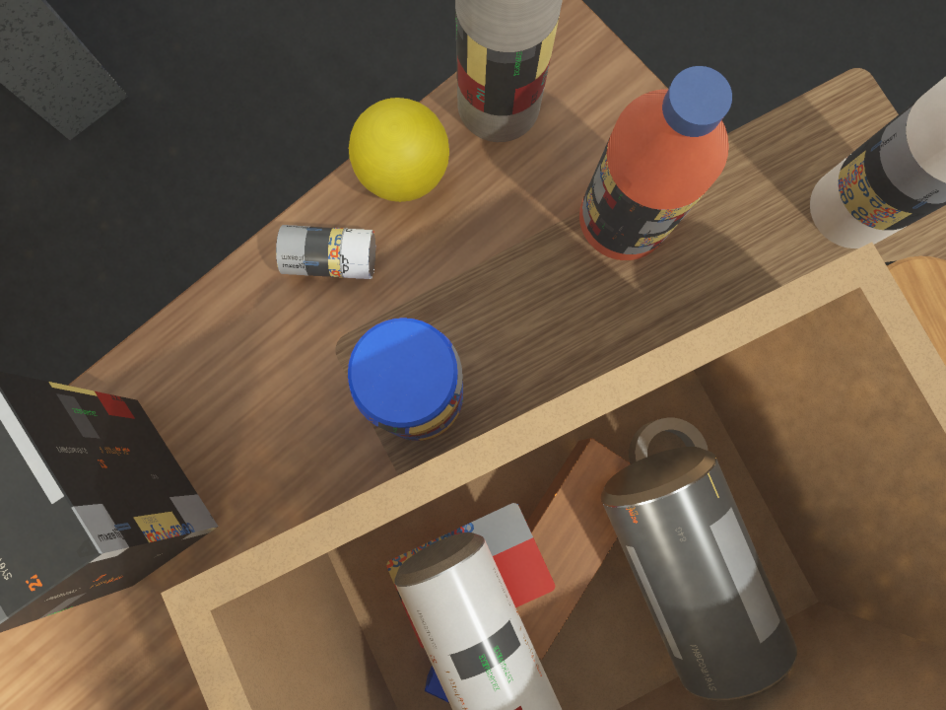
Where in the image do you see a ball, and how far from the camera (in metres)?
(398, 149), 0.457 metres

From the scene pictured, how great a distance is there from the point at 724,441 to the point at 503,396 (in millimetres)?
151

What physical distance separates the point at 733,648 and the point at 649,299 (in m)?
0.23

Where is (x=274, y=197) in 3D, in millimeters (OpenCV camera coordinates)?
(-409, -324, 1509)

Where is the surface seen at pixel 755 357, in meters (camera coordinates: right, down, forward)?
(0.154, 0.001, 0.400)

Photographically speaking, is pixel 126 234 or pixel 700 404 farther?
pixel 126 234

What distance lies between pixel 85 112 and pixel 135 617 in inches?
52.69

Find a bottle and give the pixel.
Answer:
(657, 164)

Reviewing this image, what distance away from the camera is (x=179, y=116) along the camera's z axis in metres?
1.53

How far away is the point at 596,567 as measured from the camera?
16.81 inches

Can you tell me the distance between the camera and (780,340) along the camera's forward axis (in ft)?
1.19

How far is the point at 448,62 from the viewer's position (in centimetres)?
155.8

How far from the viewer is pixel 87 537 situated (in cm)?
32.9

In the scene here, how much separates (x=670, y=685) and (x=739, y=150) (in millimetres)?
367

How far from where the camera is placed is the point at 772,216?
0.52m

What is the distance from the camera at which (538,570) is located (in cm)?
42.0

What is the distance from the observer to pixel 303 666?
331 millimetres

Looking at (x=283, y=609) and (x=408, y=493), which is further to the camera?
(x=283, y=609)

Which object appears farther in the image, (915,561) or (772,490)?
(772,490)
